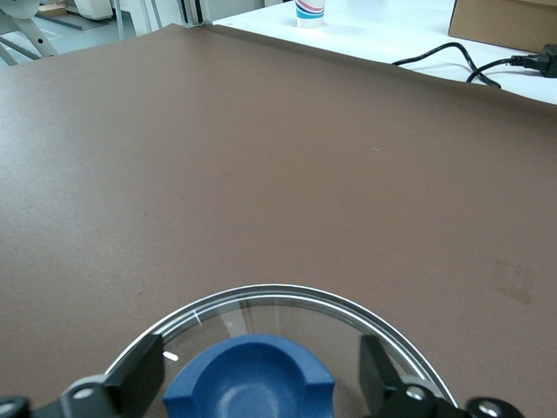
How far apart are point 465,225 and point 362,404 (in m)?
0.148

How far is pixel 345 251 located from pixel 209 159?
6.26 inches

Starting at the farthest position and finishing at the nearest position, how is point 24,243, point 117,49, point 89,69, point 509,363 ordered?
point 117,49, point 89,69, point 24,243, point 509,363

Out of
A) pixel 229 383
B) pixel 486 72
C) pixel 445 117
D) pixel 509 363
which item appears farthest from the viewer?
pixel 486 72

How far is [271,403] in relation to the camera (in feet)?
0.465

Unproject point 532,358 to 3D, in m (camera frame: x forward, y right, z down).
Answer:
(0.171, 0.128, 0.076)

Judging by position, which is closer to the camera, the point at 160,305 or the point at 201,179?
the point at 160,305

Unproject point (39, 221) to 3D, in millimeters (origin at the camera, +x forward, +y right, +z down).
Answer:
(265, -181, 9)

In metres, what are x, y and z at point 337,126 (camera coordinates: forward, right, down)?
(0.358, 0.061, -0.084)

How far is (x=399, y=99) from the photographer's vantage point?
1.322ft

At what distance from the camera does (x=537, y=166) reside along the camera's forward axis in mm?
294

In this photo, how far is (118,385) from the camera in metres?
0.114

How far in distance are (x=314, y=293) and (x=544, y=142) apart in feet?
0.924

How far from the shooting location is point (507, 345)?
0.579ft

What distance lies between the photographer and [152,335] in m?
0.147

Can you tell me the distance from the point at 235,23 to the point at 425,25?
0.385m

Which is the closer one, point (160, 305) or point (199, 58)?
point (160, 305)

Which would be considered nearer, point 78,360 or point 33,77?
point 78,360

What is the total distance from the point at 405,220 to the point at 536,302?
91 millimetres

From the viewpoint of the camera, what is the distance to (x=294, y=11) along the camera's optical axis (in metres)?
0.807

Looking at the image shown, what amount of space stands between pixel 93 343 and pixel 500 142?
36.6 centimetres

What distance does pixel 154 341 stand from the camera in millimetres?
144

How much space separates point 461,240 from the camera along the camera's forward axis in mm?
233
